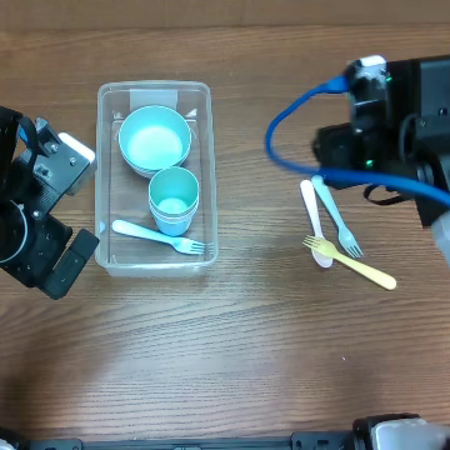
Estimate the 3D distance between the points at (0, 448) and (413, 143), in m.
0.537
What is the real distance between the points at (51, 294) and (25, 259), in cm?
4.1
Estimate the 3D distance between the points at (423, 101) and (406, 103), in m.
0.023
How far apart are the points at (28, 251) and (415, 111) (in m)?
0.365
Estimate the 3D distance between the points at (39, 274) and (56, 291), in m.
0.028
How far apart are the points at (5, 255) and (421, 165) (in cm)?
34.7
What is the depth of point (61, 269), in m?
0.511
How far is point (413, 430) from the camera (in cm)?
61.2
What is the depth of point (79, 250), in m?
0.513
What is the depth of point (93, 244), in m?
0.510
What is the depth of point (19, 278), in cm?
49.9
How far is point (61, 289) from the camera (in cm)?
51.1
